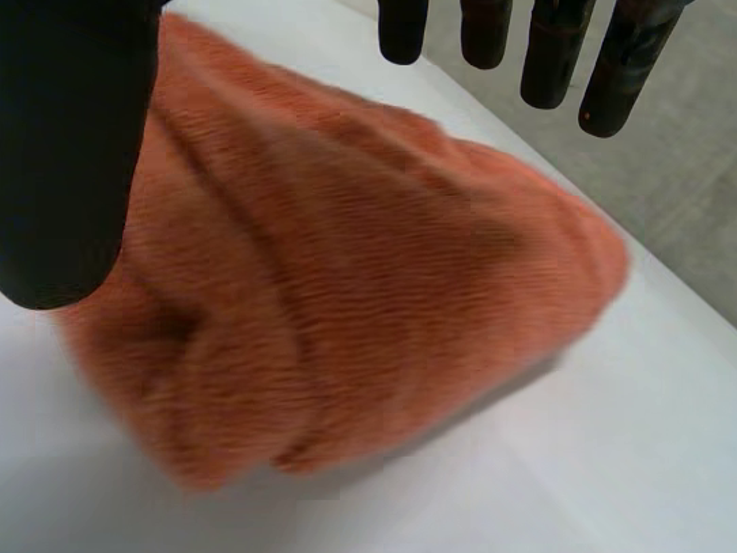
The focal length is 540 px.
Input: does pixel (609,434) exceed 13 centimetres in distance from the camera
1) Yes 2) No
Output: 1)
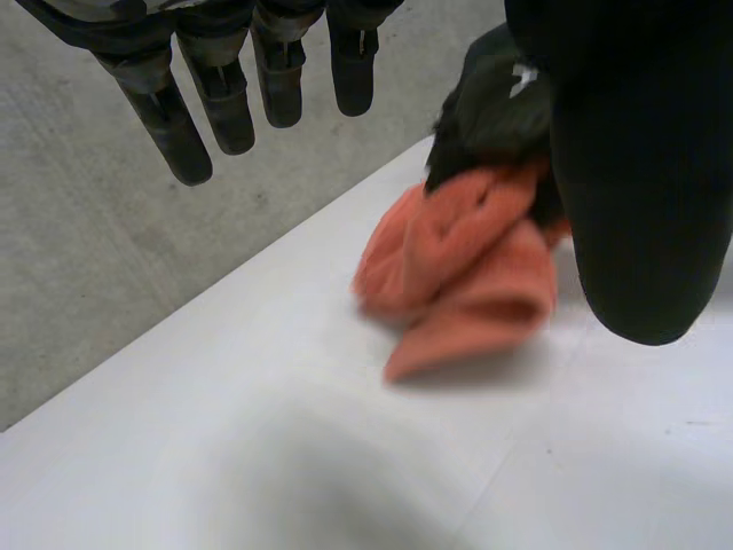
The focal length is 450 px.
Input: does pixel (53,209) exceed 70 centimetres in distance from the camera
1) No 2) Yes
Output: 1)
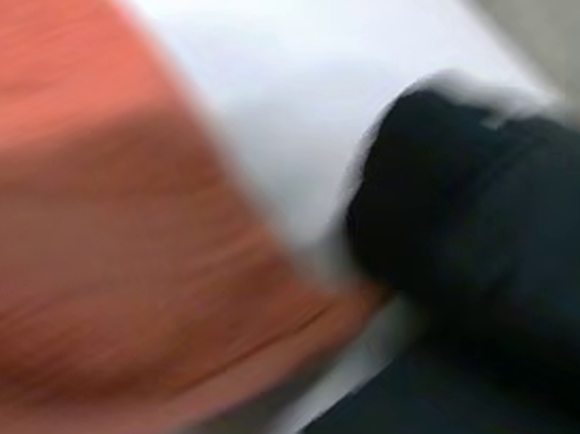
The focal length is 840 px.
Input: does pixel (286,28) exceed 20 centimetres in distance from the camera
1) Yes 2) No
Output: 1)
